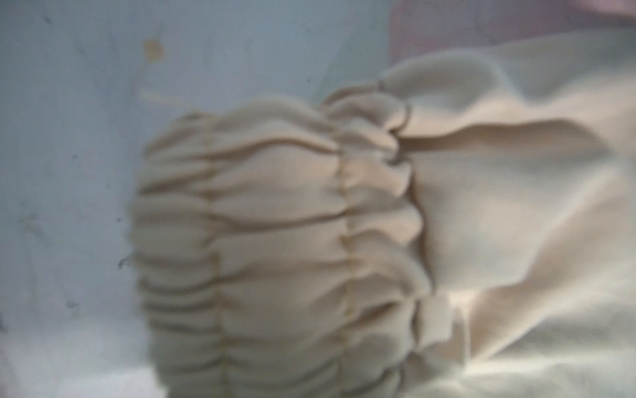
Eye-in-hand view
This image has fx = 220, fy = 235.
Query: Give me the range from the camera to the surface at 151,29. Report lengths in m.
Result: The surface at 151,29 sits about 0.061 m away.
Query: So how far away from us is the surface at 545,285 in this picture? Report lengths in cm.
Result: I'd estimate 6.8 cm.
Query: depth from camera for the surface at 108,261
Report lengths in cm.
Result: It's roughly 7.3 cm from the lens.
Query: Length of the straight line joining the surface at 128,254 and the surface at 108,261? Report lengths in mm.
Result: I'd say 6 mm.
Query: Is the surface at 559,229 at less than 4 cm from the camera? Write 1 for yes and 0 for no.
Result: 0
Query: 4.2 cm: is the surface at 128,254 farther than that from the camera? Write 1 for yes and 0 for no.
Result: 1
